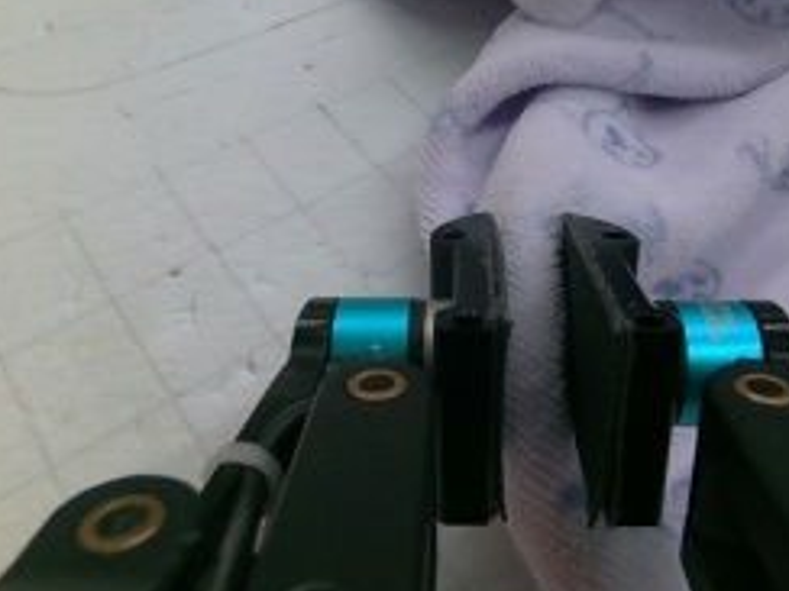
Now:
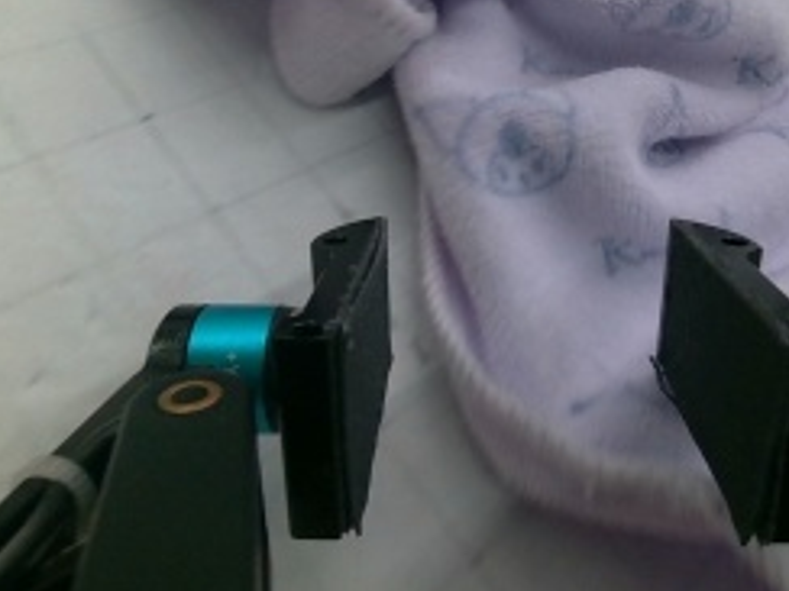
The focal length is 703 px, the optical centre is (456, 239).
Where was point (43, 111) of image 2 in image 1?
[376, 134]
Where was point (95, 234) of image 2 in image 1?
[436, 219]
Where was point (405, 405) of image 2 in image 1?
hidden
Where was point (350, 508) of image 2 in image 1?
on the gripper
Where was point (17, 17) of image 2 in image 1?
[339, 69]
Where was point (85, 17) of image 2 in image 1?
[385, 64]
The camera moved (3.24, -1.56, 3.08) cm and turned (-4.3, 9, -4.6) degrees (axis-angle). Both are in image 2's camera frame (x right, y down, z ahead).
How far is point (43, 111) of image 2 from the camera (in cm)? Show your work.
Match in image 1: (376, 134)
Lens distortion: small
Corrected for the turn = (376, 134) rotated by (4.3, -9, 4.6) degrees = (271, 64)
Shift in x = 271 − 43 = 228 px
Pixels from centre = 271 − 456 = -185 px
Depth = (focal length × move right − pixels from centre × move ahead) ÷ shift = (703 × 3.24 − (-185) × 3.08) ÷ 228 = (2277.72 − (-569.8)) ÷ 228 = 2847.52 ÷ 228 = 12.5 cm
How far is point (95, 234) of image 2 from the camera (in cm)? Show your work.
Match in image 1: (436, 219)
Lens distortion: small
Corrected for the turn = (436, 219) rotated by (4.3, -9, 4.6) degrees = (328, 159)
Shift in x = 328 − 95 = 233 px
Pixels from centre = 328 − 456 = -128 px
Depth = (focal length × move right − pixels from centre × move ahead) ÷ shift = (703 × 3.24 − (-128) × 3.08) ÷ 233 = (2277.72 − (-394.24)) ÷ 233 = 2671.96 ÷ 233 = 11.5 cm
